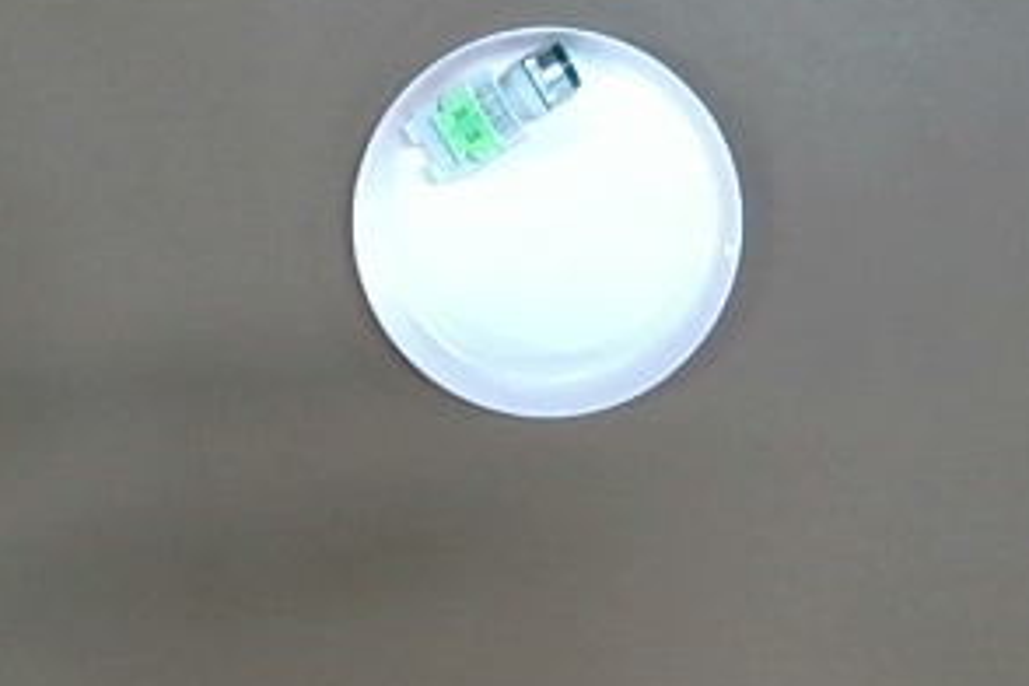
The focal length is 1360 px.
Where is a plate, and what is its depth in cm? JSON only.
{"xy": [547, 285], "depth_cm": 66.4}
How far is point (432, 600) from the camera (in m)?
0.692
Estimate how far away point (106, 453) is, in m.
0.685
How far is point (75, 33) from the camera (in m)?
0.653
